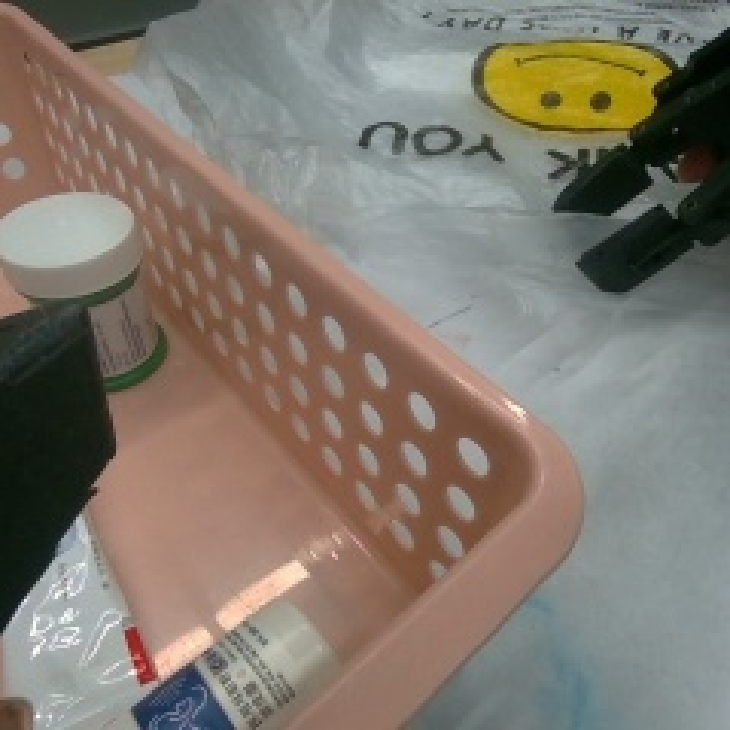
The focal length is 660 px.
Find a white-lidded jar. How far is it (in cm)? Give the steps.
Pixel: (68, 238)
Opposite edges: (30, 201), (166, 349)
Size in the image = √((166 - 30)² + (349 - 201)²) = 201 px
Physical size ≈ 6.3 cm
Depth = focal length · physical size / size in the image = 660 · 6.3 / 201 = 20.7 cm
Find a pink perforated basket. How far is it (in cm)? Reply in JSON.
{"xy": [333, 463], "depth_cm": 18.4}
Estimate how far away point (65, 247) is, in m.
0.190
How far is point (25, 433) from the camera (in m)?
0.067
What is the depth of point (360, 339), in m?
0.144
